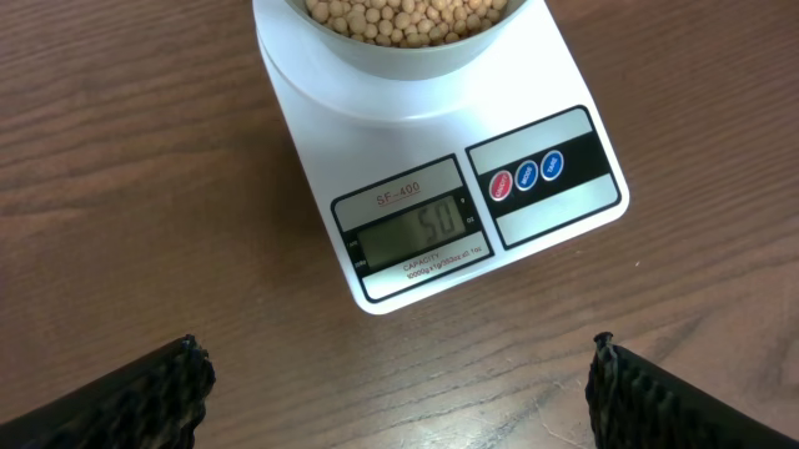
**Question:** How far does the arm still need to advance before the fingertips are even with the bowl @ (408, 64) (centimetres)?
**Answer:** approximately 11.3 centimetres

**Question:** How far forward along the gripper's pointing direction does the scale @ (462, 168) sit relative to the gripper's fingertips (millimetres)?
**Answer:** approximately 127 millimetres

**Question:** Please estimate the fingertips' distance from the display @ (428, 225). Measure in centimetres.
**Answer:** approximately 11.5 centimetres

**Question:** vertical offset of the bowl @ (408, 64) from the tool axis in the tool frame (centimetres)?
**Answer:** up: 5.8 centimetres

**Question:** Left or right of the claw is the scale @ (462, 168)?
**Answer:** right

